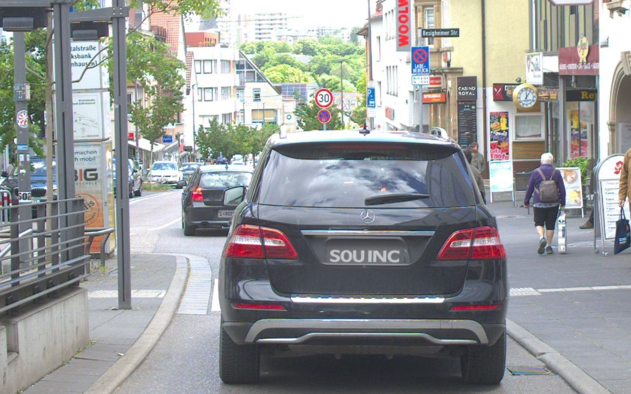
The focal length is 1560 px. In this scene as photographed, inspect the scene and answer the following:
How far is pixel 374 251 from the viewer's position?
9628 millimetres

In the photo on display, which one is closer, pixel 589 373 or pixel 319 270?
pixel 319 270

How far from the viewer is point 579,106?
4797 centimetres

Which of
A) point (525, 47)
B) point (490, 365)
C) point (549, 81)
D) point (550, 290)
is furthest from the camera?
point (525, 47)

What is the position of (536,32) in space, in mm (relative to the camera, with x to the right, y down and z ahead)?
(7496, -5557, 52793)

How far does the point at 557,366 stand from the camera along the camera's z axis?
37.9 ft

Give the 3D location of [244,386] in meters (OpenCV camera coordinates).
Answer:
(-0.45, 1.21, 10.03)

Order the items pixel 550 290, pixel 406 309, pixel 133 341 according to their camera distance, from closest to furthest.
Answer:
pixel 406 309, pixel 133 341, pixel 550 290

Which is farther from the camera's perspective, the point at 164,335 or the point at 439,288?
the point at 164,335

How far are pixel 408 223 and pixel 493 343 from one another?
2.94ft

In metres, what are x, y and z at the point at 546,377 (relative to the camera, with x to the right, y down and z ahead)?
(1.65, 1.29, 11.16)

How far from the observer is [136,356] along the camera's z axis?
12.2m

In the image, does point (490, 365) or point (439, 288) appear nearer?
point (439, 288)

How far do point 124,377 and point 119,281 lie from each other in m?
8.55

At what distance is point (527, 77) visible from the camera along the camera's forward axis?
52918 millimetres

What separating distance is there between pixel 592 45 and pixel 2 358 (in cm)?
3531

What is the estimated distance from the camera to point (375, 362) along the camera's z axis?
32.4ft

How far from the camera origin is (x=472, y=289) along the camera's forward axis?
31.5 ft

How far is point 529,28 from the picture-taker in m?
52.8

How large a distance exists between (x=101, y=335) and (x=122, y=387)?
2272 millimetres

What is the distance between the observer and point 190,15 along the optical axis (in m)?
20.6

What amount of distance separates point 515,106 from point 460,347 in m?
44.0

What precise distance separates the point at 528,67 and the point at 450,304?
4403cm
